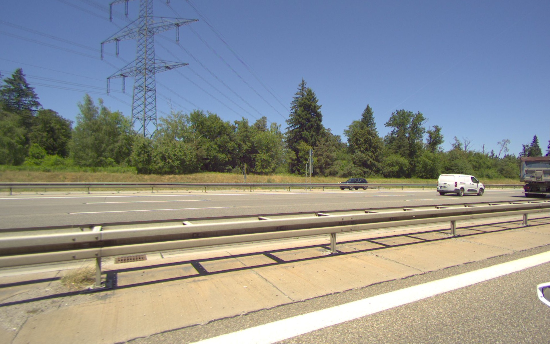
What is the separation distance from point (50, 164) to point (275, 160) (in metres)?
48.7

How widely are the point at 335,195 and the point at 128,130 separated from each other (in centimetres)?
5545

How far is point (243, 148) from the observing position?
2650 inches

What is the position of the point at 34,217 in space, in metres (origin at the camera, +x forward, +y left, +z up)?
(8.38, 7.20, -1.24)

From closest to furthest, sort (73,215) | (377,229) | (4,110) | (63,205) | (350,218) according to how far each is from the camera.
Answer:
1. (350,218)
2. (377,229)
3. (73,215)
4. (63,205)
5. (4,110)

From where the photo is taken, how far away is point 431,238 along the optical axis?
6.56m

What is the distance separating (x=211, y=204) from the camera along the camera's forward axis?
41.3ft

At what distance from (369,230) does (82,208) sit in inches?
396

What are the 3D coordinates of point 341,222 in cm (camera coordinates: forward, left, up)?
(518, -119, -86)

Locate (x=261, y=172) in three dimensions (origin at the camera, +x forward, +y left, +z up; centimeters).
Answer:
(6952, 376, 46)

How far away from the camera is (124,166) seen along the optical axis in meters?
53.5

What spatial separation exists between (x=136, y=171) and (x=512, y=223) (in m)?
54.2

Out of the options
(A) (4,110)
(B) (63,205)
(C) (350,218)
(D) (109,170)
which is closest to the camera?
(C) (350,218)

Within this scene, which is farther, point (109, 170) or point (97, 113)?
point (97, 113)

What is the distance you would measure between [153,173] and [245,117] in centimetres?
2714

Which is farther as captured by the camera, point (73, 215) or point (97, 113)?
point (97, 113)

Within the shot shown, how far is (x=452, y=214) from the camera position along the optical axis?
266 inches

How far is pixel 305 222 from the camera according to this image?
4.83 m

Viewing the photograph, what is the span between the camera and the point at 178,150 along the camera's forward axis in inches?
2110

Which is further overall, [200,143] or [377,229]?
[200,143]

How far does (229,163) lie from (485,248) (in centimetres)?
6401

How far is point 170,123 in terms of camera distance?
206 feet

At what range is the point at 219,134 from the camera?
220 ft
